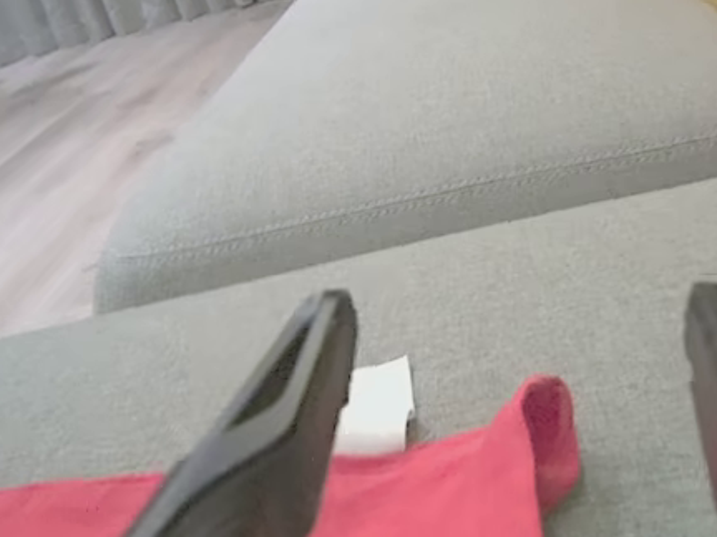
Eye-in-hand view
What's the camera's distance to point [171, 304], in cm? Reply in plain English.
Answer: The depth of point [171, 304] is 43.9 cm.
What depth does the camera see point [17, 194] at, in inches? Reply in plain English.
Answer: Seen from the camera, point [17, 194] lies at a depth of 79.7 in.
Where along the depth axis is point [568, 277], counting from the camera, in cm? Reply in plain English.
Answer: Looking through the camera, point [568, 277] is about 32.5 cm away.
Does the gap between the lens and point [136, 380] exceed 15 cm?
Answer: Yes
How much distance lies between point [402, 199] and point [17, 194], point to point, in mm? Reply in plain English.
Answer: A straight line from point [402, 199] to point [17, 194] would be 1674 mm long.
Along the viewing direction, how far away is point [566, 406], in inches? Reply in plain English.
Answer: Point [566, 406] sits 8.7 in from the camera.
